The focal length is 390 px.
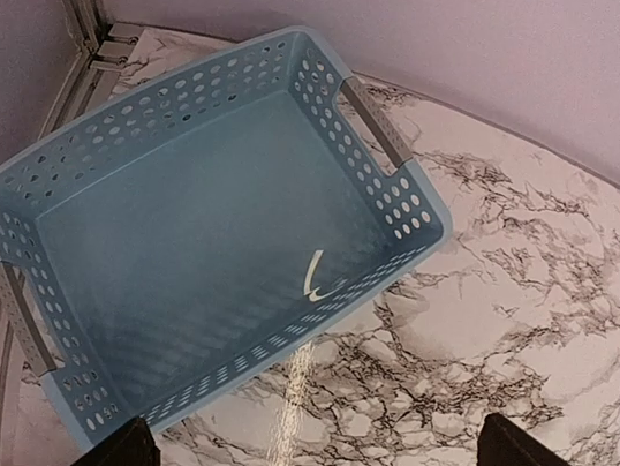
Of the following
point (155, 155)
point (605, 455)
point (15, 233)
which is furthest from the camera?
point (605, 455)

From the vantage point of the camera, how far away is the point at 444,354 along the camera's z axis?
33.4 centimetres

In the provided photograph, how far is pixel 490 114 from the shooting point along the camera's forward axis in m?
0.42

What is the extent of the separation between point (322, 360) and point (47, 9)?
0.43 meters

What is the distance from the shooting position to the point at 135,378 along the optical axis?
27.4cm

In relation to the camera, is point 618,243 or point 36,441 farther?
point 618,243

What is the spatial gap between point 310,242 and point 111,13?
1.127 feet

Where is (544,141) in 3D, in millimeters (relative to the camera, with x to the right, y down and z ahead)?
(306, -121, 437)

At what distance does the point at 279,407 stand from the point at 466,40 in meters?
0.38

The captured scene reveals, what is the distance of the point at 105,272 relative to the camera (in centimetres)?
28.9

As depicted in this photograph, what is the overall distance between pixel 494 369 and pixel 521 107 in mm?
297

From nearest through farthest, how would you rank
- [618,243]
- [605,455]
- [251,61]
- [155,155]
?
[251,61]
[155,155]
[605,455]
[618,243]

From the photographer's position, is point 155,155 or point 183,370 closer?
point 183,370

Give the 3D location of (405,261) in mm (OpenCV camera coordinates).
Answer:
(67, 20, 269)

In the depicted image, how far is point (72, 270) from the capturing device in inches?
11.13

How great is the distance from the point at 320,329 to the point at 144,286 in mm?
154

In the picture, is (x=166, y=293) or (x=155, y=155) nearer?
(x=166, y=293)

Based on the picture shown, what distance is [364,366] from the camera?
0.32 metres

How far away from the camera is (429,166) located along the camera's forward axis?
0.38 meters

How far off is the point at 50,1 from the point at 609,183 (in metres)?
0.73

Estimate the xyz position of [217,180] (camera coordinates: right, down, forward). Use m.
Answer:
(-0.080, -0.045, 0.327)

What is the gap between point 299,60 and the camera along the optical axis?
0.32m

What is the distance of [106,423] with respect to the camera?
21.9 centimetres
